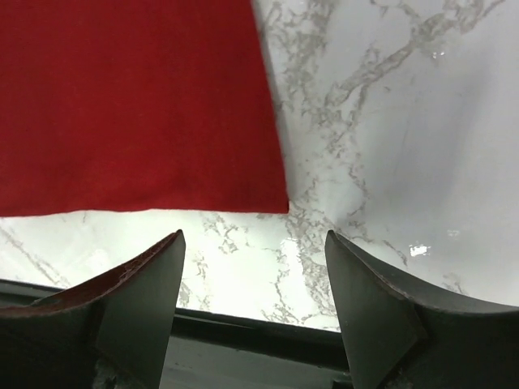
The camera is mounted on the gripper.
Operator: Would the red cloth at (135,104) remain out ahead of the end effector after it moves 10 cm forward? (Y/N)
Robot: N
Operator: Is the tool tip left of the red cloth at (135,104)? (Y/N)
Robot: N
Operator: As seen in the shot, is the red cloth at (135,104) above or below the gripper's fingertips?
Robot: above
